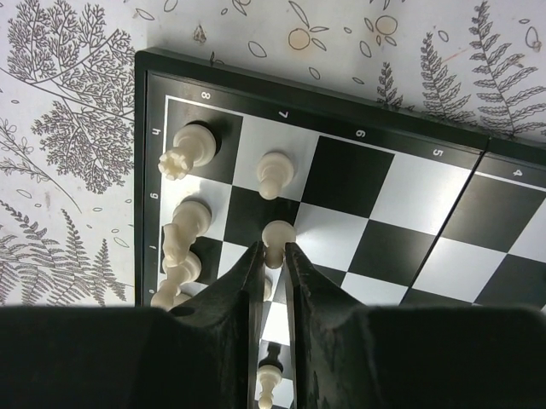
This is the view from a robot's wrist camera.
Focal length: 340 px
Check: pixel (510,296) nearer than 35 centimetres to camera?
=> yes
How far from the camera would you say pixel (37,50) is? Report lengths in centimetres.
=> about 14.9 centimetres
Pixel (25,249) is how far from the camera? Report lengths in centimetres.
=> about 20.9 centimetres
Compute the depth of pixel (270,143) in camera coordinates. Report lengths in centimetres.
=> about 13.9 centimetres
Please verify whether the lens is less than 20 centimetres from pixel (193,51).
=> yes
